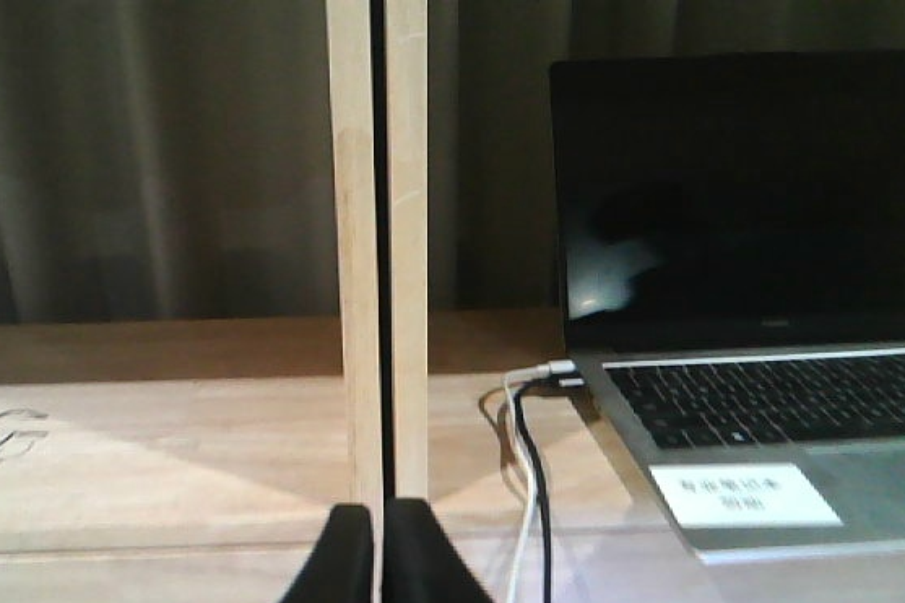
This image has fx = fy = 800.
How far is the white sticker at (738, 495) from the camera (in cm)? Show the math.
Actual span ≈ 7.9 cm
Opposite edges: (663, 495), (819, 495)
Span in pixels = 819 − 663 = 156 px
Depth = focal length × actual span ÷ span in pixels = 800 × 7.9 ÷ 156 = 40.5 cm
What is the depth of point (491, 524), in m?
0.440
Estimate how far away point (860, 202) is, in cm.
59.3
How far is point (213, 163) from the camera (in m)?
0.730
